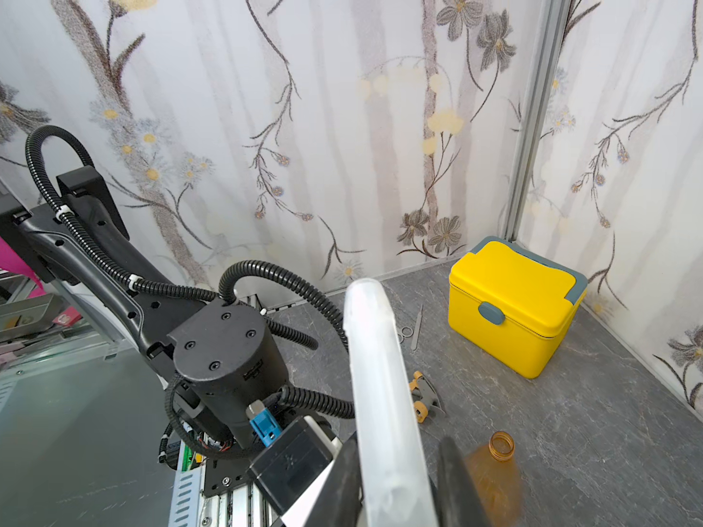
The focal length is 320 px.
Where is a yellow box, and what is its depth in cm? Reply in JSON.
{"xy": [515, 294], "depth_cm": 56.2}
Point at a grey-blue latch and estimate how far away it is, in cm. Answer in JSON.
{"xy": [492, 314], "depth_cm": 57.3}
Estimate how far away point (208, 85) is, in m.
0.550
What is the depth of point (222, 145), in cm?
60.8
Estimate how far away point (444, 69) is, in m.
0.647
